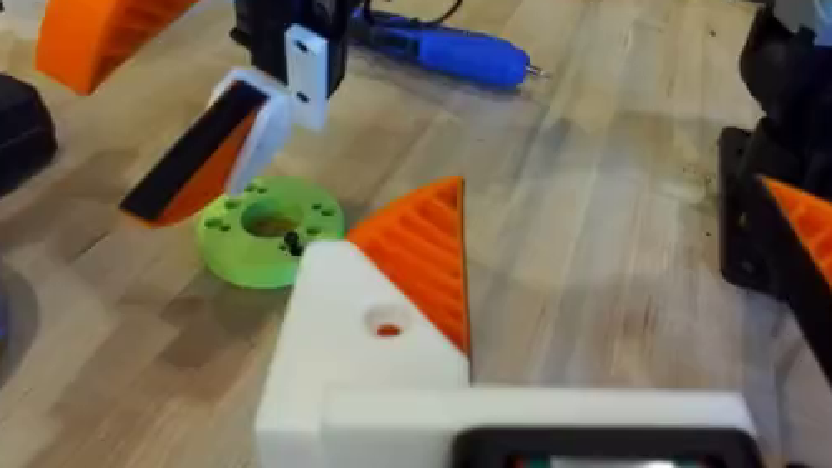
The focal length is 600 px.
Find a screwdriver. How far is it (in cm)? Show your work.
Location: (479, 58)
Opposite edges: (442, 72), (454, 29)
Apparent span = √((454 − 442)² + (72 − 29)²) = 45 px
Physical span ≈ 4.2 cm
Depth = focal length × physical span / apparent span = 600 × 4.2 / 45 = 56.0 cm
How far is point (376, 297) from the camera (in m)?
0.137
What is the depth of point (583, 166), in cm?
49.4
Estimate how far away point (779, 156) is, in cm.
42.4
